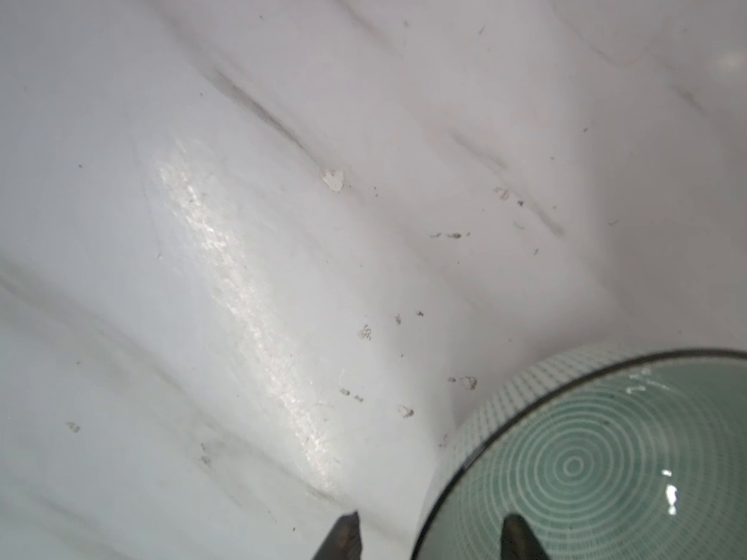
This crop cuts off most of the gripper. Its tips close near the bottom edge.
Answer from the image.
- the pale green bowl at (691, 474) ahead of fingertips along the gripper's axis: 1.1 in
- the pale green bowl L/R of the fingertips: Right
